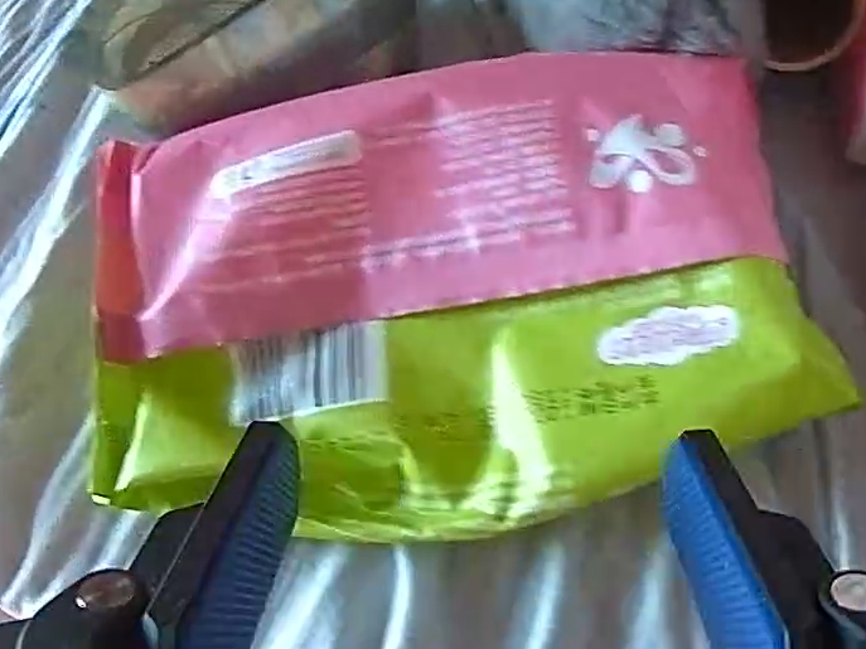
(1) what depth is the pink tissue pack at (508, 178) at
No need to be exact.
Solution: 17 cm
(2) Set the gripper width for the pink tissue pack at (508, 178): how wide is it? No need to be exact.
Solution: 5 cm
